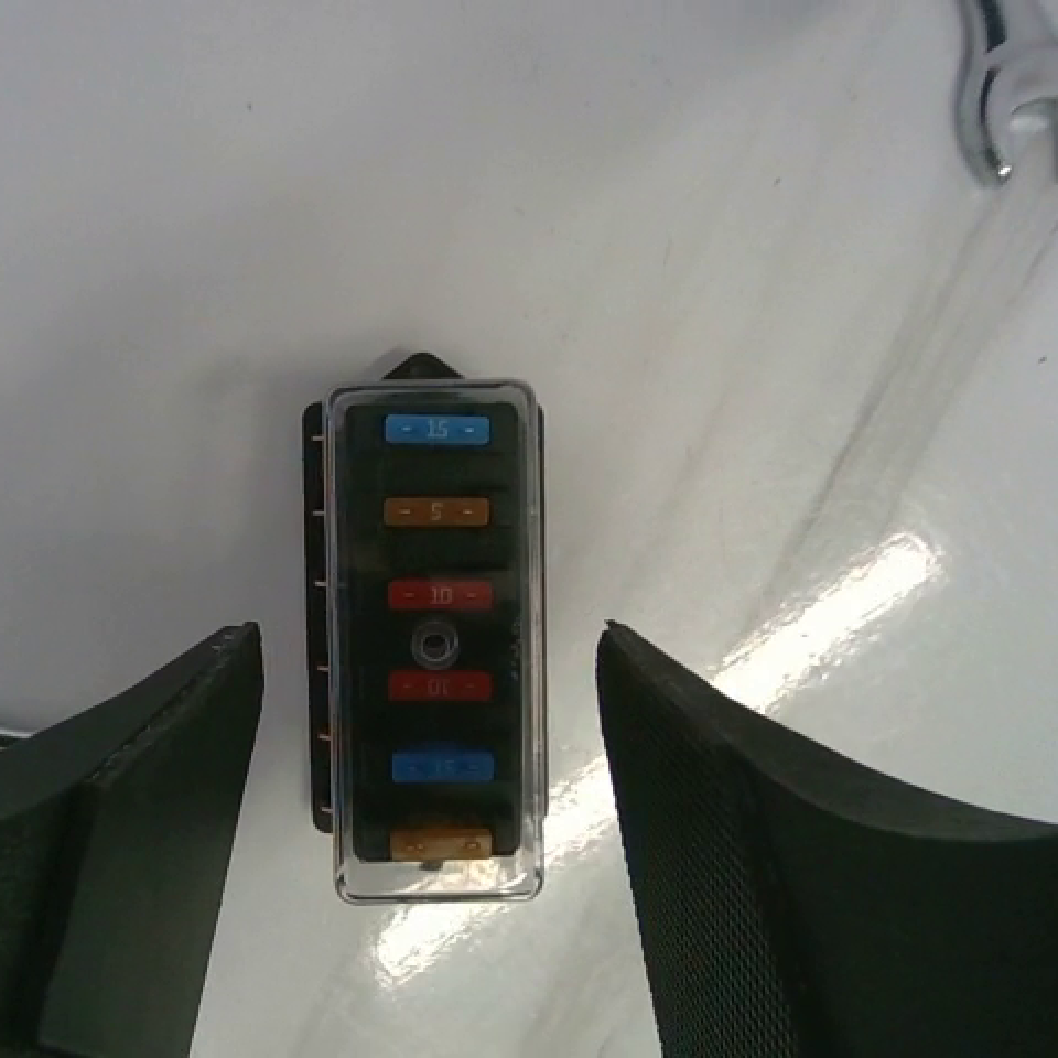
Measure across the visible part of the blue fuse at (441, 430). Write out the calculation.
Physical size ≈ 2.0 cm
Opposite edges: (384, 430), (490, 430)
Size in the image = 490 − 384 = 106 px
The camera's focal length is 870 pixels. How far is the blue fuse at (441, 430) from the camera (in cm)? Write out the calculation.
Distance from the camera = focal length × physical size ÷ size in the image = 870 × 2.0 ÷ 106 = 16.4 cm
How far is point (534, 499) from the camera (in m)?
0.166
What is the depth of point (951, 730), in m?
0.209
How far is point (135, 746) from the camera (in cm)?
9.4
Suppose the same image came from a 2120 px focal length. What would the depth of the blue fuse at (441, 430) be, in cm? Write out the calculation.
Distance from the camera = focal length × physical size ÷ size in the image = 2120 × 2.0 ÷ 106 = 40.0 cm
